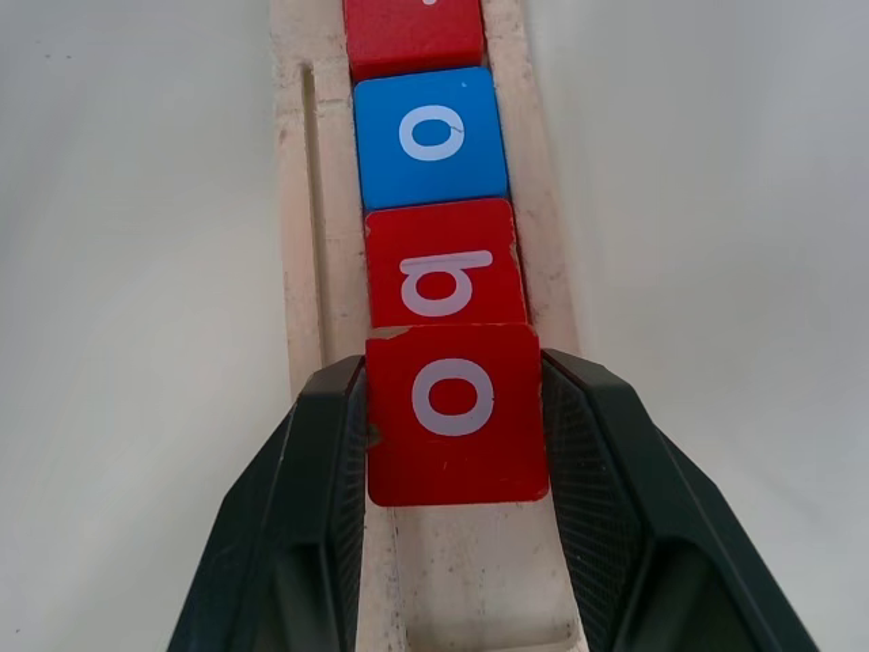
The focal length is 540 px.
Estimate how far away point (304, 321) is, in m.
0.12
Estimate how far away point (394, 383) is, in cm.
9.4
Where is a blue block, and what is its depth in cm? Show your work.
Position in the image: (429, 146)
Edges: (357, 146), (500, 130)
Size in pixels = √((500 − 357)² + (146 − 130)²) = 144 px
True size ≈ 3.3 cm
Distance from the camera = focal length × true size ÷ size in pixels = 540 × 3.3 ÷ 144 = 12.4 cm
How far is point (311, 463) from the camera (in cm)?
6.6
